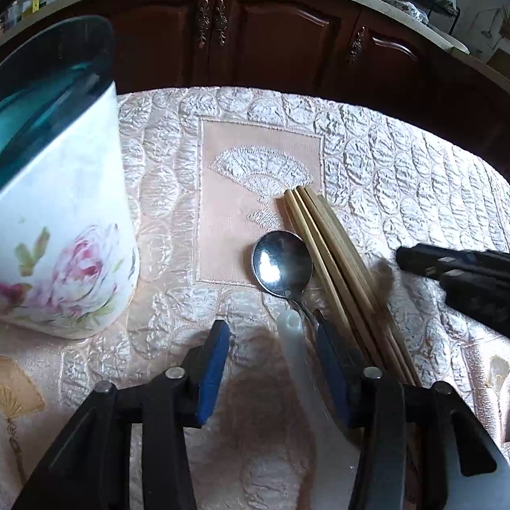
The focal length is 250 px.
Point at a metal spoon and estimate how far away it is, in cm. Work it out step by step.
Position in the image: (281, 263)
Endpoints: (252, 273), (311, 276)
Apparent span = √((311 - 252)² + (276 - 273)²) = 59 px
Real span ≈ 3.7 cm
Depth = focal length · real span / apparent span = 250 · 3.7 / 59 = 15.7 cm
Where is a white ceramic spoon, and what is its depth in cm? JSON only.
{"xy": [297, 349], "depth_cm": 13.2}
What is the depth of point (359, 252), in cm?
17.4
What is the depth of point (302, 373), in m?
0.125
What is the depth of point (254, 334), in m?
0.132
